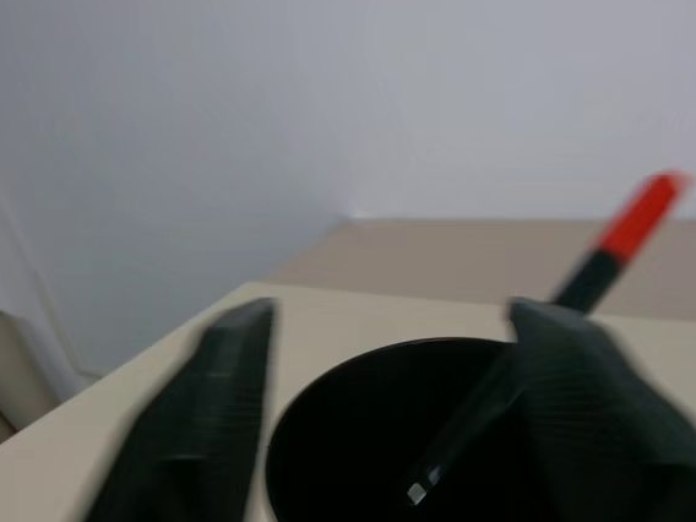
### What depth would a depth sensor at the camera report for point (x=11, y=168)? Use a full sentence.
The distance between the lens and point (x=11, y=168) is 94.3 cm.

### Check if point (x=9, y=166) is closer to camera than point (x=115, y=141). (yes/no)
no

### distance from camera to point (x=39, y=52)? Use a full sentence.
Point (x=39, y=52) is at a depth of 80.0 cm.

